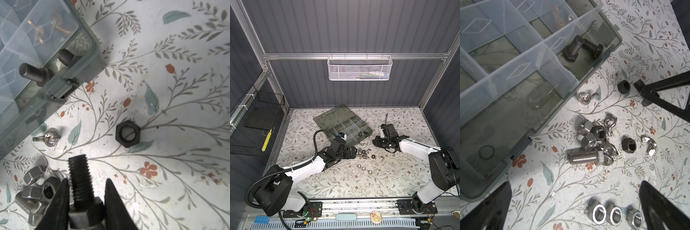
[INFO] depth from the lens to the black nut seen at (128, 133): 5.7 inches.
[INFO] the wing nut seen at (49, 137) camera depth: 6.5 inches.
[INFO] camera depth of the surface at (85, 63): 4.3 inches.
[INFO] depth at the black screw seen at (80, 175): 3.4 inches.
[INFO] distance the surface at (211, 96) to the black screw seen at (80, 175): 5.0 inches.
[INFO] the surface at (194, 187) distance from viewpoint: 5.3 inches.
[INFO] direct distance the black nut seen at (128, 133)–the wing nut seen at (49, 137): 4.2 inches.
